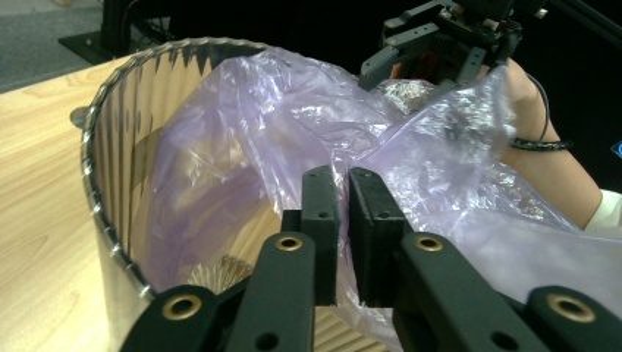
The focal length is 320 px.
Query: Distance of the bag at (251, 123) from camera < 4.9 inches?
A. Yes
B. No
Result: B
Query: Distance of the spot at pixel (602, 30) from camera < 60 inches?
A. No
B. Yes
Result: B
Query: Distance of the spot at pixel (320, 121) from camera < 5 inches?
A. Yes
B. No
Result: B
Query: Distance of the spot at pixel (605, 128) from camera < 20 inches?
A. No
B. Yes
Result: A
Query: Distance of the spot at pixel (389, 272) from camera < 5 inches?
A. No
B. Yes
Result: B
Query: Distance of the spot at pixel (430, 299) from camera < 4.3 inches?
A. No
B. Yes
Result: B
